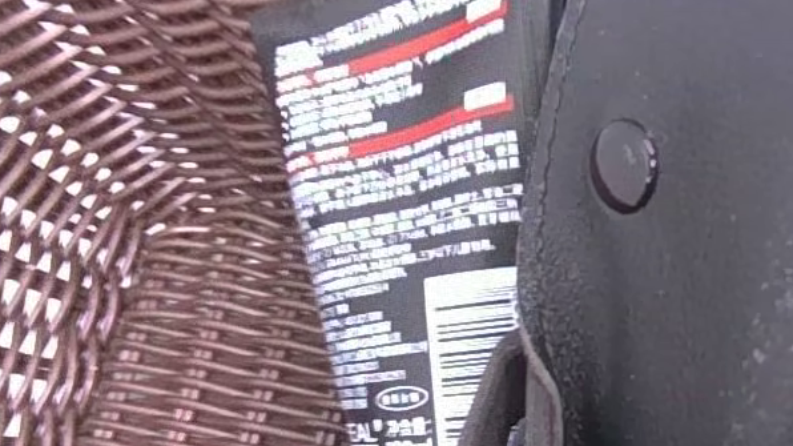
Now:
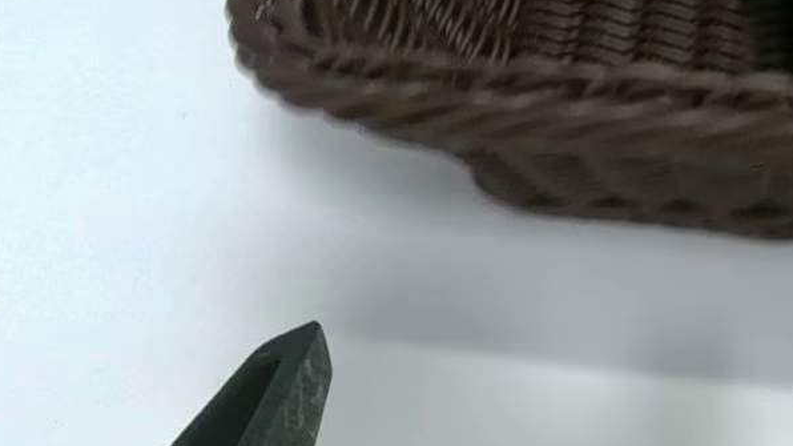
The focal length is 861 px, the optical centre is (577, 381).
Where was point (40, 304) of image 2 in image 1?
out of view
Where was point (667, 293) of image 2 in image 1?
out of view
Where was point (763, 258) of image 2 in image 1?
out of view
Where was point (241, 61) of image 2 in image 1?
out of view
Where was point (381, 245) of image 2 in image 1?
out of view
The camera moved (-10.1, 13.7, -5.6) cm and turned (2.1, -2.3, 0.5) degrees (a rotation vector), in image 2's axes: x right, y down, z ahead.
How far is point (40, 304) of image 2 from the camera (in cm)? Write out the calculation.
Same point in image 1: out of view, so can't triangulate
Depth ≈ 29.2 cm
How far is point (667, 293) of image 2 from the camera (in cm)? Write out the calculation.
Same point in image 1: out of view, so can't triangulate
Depth ≈ 26.2 cm
